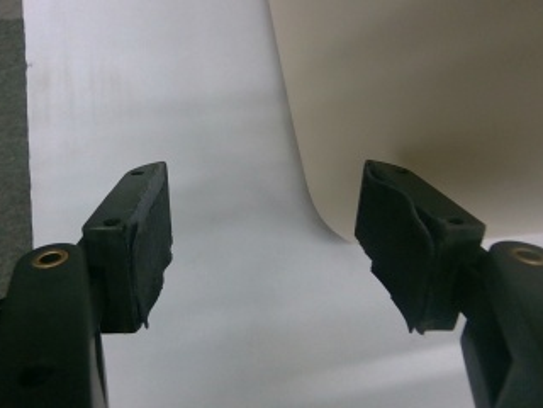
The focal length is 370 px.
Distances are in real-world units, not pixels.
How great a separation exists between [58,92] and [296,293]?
153 mm

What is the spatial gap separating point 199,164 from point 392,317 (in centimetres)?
12.0

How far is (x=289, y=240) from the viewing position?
0.18 m

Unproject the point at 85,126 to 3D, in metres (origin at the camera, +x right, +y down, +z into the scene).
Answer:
(-0.092, -0.038, 0.174)

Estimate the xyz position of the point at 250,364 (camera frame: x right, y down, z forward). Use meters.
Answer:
(-0.010, 0.072, 0.165)

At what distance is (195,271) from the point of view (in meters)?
0.17

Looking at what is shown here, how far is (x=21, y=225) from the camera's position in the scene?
736mm

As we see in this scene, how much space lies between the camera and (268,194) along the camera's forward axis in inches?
7.24

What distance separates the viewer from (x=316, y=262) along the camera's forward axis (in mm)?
181

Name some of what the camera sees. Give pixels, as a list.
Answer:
- bin wall (455,109)

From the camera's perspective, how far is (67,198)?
0.17 metres

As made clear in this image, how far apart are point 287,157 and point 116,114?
0.09m

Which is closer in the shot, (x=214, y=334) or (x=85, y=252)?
(x=85, y=252)

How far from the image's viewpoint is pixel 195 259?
0.559 ft

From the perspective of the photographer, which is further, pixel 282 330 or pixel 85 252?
pixel 282 330

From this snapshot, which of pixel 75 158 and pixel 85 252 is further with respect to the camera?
pixel 75 158

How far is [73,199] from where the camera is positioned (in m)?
0.17

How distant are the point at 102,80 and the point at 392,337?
191 mm
